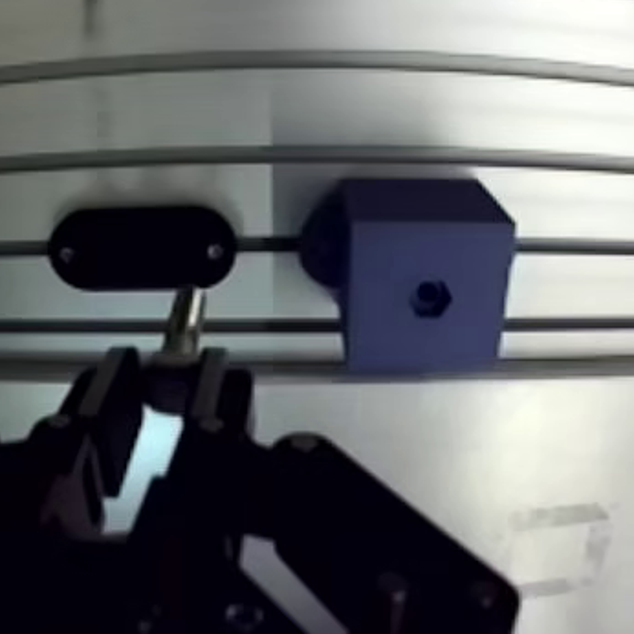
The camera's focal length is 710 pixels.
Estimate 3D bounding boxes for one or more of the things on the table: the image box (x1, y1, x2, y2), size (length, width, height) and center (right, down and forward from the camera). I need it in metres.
- blue plastic block: [302, 180, 515, 374], [0.092, 0.081, 0.068], [0.041, -0.025, 0.347] m
- black oval plate: [48, 207, 236, 291], [0.100, 0.042, 0.018], [-0.094, -0.037, 0.365] m

